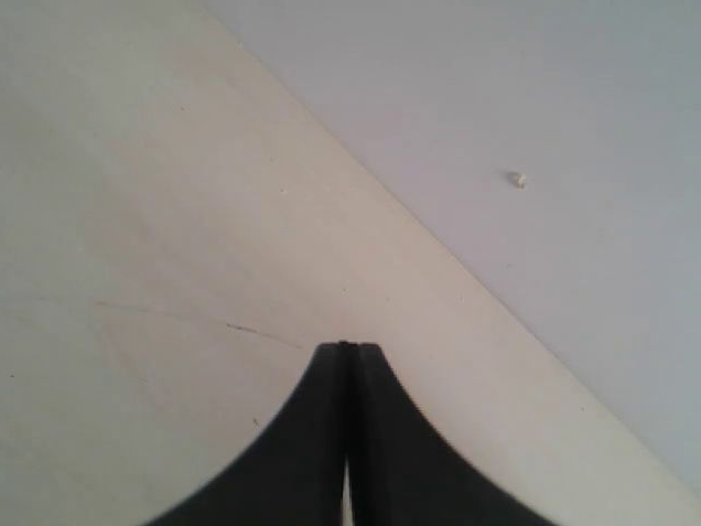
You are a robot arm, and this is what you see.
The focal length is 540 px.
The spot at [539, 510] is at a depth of 488mm.
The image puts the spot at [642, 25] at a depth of 496mm.
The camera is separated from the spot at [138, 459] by 266mm.
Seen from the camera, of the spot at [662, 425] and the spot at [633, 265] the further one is the spot at [662, 425].
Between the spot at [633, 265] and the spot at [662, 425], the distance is 253mm.
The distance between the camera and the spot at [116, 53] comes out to 431mm.
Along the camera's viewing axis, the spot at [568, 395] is 681mm out.
